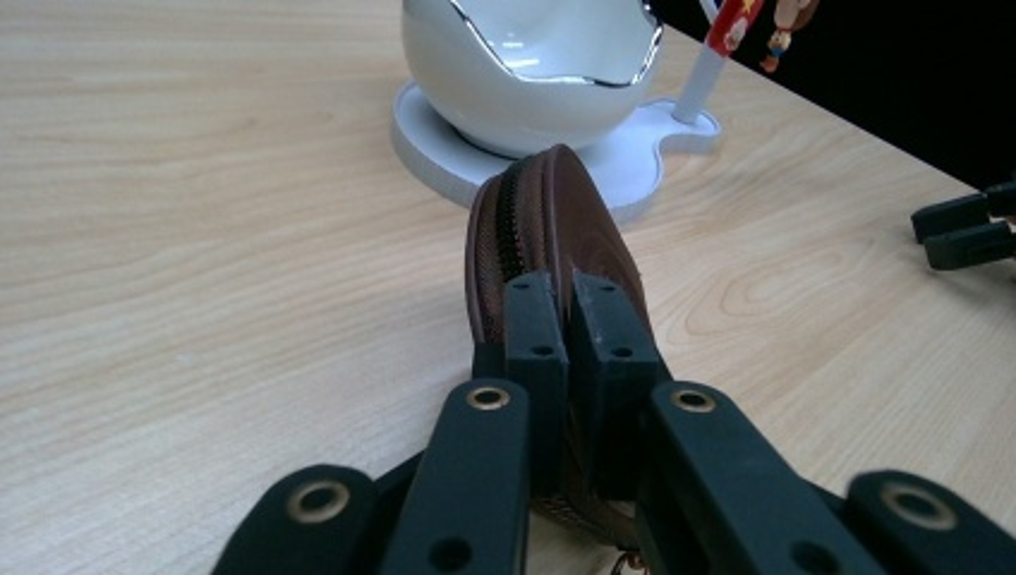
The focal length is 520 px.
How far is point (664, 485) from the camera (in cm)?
7.1
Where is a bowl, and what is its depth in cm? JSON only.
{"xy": [535, 89], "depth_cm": 23.2}
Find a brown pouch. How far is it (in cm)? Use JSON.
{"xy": [540, 221], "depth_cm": 12.9}
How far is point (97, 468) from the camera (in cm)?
14.2
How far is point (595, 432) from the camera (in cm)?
8.2
